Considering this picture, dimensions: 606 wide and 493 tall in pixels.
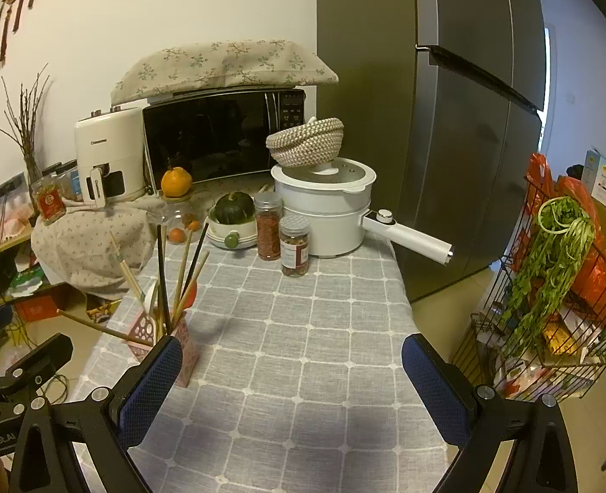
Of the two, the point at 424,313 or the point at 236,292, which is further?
the point at 424,313

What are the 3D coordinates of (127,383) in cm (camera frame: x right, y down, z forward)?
(-5.8, 4.5, 6.4)

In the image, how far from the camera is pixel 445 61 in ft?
1.417

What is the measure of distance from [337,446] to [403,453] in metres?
0.089

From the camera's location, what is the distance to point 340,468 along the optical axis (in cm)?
23.3

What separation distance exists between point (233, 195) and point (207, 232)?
0.355 ft

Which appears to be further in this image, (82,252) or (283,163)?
(82,252)

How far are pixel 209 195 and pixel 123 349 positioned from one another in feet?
1.486

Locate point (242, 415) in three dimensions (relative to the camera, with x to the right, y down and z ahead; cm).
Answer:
(-8.0, 22.7, 29.6)

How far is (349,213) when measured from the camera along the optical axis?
53.3 cm

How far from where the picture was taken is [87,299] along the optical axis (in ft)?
2.218

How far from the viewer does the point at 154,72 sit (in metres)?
0.455

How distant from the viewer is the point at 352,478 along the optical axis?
22.0 cm

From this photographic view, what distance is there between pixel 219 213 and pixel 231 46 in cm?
43.8

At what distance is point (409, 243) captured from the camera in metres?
0.497

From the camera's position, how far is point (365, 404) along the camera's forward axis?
31.4 centimetres

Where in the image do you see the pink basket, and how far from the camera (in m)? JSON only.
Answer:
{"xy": [188, 358], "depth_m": 0.340}

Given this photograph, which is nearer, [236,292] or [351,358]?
[351,358]
